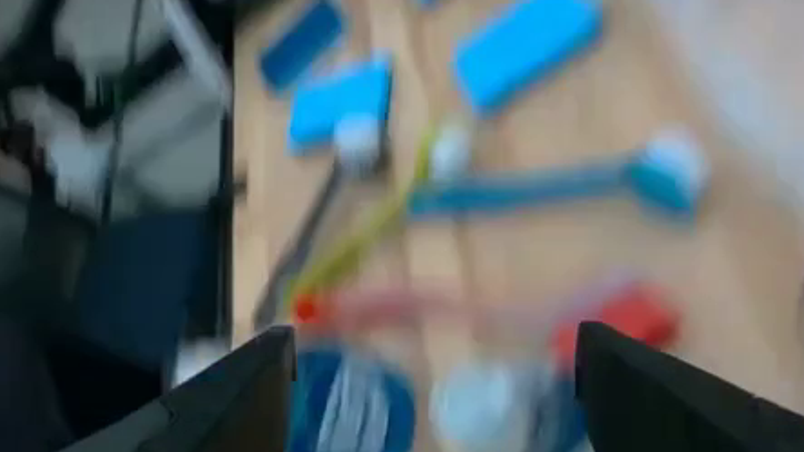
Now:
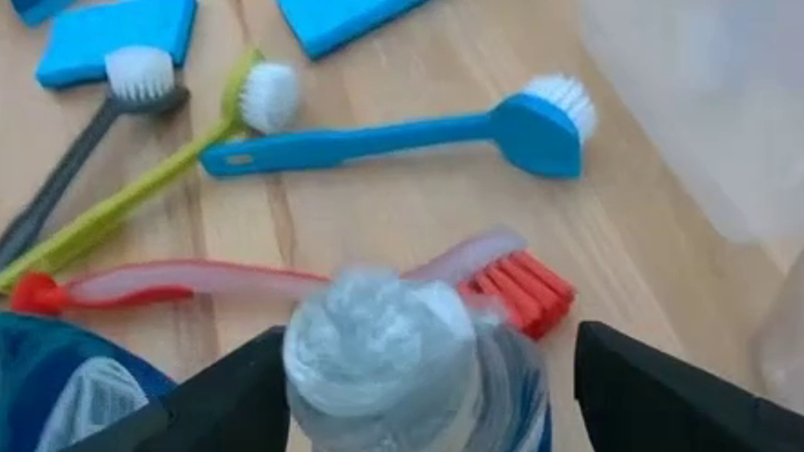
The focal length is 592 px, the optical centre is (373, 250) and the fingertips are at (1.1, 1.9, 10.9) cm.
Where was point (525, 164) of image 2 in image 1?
[650, 207]
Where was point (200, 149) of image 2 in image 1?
[404, 202]
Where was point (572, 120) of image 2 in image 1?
[681, 180]
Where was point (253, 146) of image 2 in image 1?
[440, 197]
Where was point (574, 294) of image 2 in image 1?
[676, 320]
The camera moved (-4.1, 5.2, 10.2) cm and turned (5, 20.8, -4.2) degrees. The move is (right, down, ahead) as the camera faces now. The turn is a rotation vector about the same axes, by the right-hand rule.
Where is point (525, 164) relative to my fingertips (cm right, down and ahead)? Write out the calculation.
In image 1: (650, 207)
Lens distortion: small
Without the rotation = (650, 207) rotated by (-5, -20.8, 4.2) degrees = (417, 272)
Shift in x = 417 − 525 = -108 px
Pixels from centre = 417 − 373 = 44 px
Depth = (focal length × move right − pixels from centre × move ahead) ÷ shift = (592 × (-4.1) − 44 × 10.2) ÷ (-108) = (-2427.2 − 448.8) ÷ (-108) = -2876 ÷ (-108) = 26.6 cm
Right of the camera = (x − centre x) × depth ÷ focal length = (525 − 373) × 26.6 ÷ 592 = 6.8 cm
Down from the camera = (y − centre y) × depth ÷ focal length = (164 − 250) × 26.6 ÷ 592 = -3.9 cm
Offset = (right, down, depth) − fingertips = (6.8, -3.9, 26.6) − (1.1, 1.9, 10.9) = (5.7, -5.8, 15.7) cm
Between the fingers? no
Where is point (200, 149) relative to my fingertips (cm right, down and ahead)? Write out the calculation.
In image 1: (404, 202)
Lens distortion: small
Without the rotation = (404, 202) rotated by (-5, -20.8, 4.2) degrees = (185, 248)
Shift in y = 248 − 149 = 99 px
Pixels from centre = 248 − 250 = -2 px
Depth = (focal length × move down − pixels from centre × move ahead) ÷ shift = (592 × 5.2 − (-2) × 10.2) ÷ 99 = (3078.4 − (-20.4)) ÷ 99 = 3098.8 ÷ 99 = 31.3 cm
Right of the camera = (x − centre x) × depth ÷ focal length = (200 − 373) × 31.3 ÷ 592 = -9.1 cm
Down from the camera = (y − centre y) × depth ÷ focal length = (149 − 250) × 31.3 ÷ 592 = -5.3 cm
Offset = (right, down, depth) − fingertips = (-9.1, -5.3, 31.3) − (1.1, 1.9, 10.9) = (-10.2, -7.2, 20.4) cm
Between the fingers? no
